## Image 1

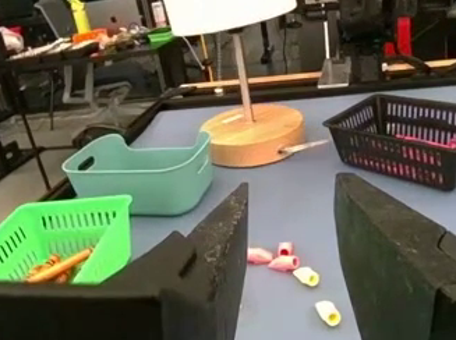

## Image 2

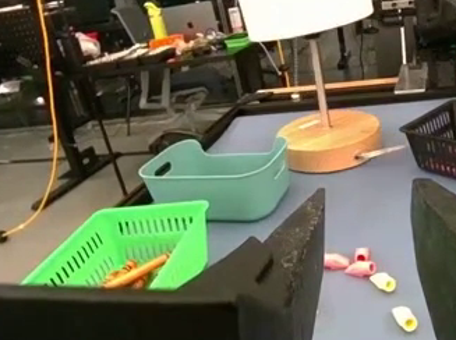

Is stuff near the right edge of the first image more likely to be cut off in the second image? yes
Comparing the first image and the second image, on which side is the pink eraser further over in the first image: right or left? left
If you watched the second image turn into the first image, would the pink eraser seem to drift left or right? left
